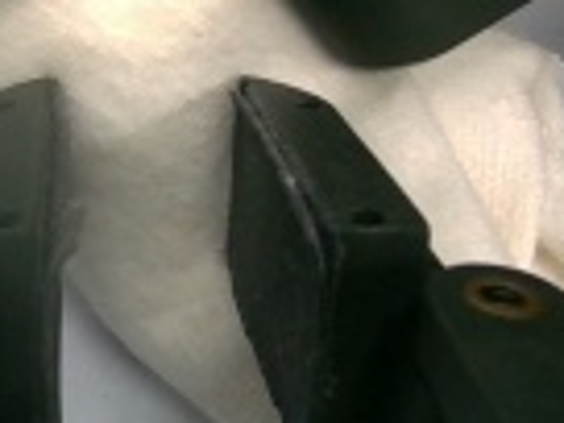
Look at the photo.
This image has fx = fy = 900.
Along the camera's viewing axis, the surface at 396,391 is 3 inches out.
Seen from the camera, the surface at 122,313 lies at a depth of 4 inches.
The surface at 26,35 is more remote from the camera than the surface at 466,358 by 1 inch.
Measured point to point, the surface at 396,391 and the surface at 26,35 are 2 inches apart.
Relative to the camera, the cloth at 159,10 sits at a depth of 3 inches.
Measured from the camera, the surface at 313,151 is 3 inches away.
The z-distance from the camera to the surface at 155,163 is 4 inches.
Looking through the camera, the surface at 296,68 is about 4 inches away.
